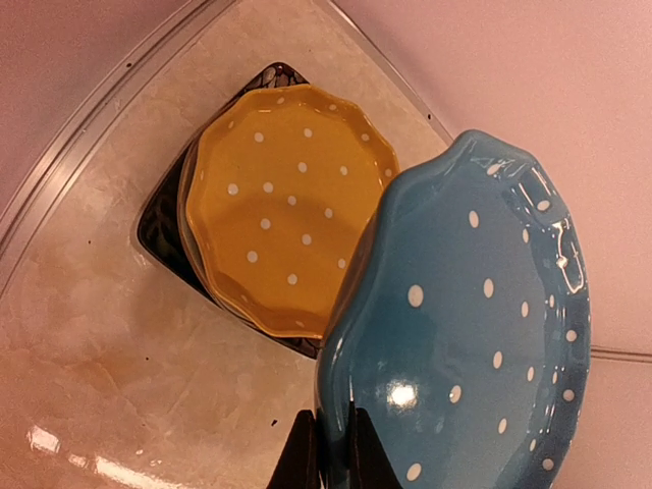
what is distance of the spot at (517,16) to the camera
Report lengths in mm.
277 mm.
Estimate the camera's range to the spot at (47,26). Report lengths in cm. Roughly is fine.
18 cm.
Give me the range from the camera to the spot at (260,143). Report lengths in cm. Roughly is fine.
25 cm.
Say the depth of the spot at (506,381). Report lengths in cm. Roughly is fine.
15 cm.
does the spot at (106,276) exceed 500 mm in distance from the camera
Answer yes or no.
No.
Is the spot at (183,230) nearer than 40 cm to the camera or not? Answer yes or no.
Yes.
